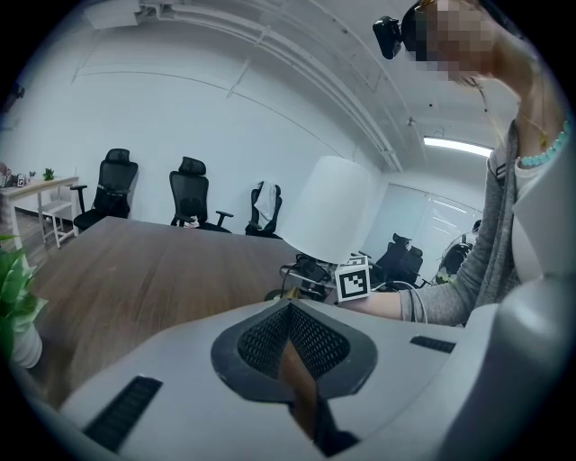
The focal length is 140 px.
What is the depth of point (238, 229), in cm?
188.2
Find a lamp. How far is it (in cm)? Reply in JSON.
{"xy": [328, 212], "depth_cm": 21.0}
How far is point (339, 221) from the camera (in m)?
0.211
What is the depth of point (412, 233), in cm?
239.6
